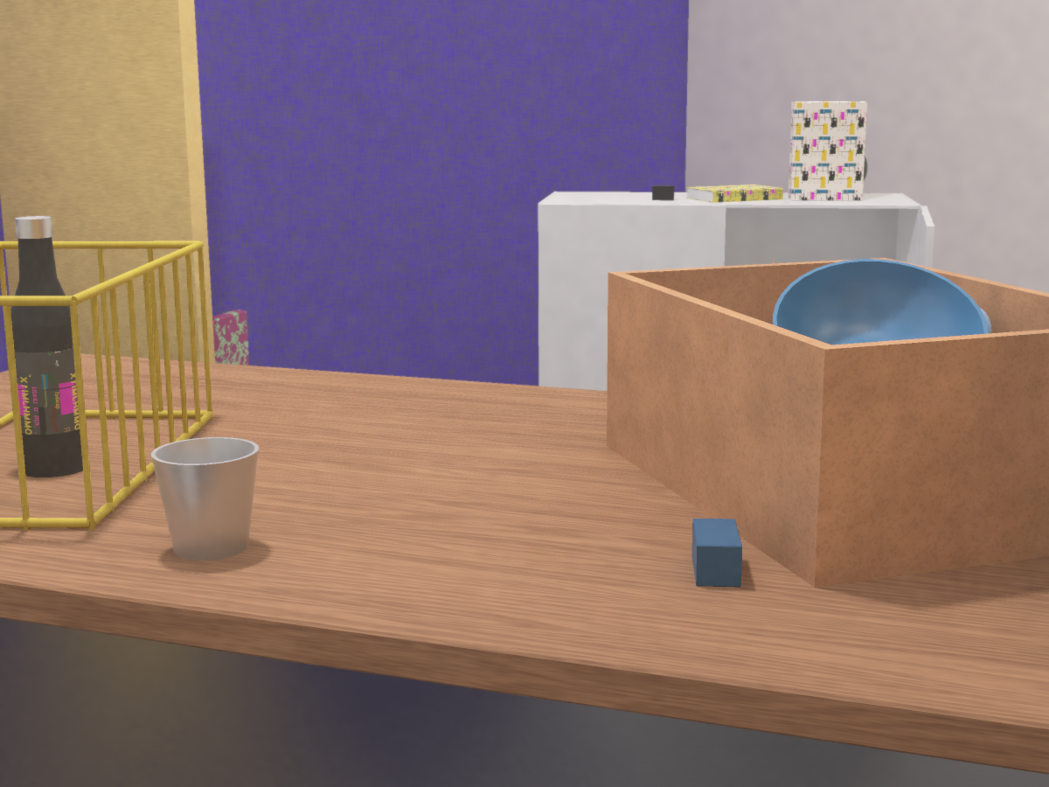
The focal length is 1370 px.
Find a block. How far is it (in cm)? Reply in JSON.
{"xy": [716, 553], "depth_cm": 95.7}
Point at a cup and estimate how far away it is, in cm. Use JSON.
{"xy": [207, 494], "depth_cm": 100.3}
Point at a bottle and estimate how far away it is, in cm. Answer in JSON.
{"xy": [45, 359], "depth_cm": 121.5}
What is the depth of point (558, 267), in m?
2.99
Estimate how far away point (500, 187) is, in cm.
519.7
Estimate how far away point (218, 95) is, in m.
4.45
